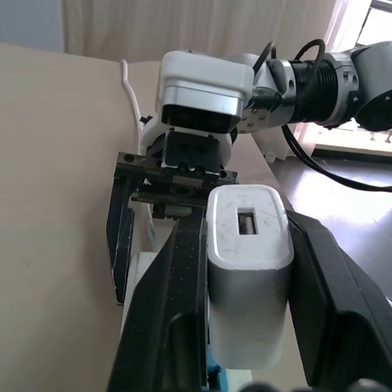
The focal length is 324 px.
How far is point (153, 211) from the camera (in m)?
0.228
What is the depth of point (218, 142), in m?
0.204
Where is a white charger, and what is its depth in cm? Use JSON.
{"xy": [249, 281], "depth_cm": 7.9}
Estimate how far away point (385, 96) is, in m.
0.284
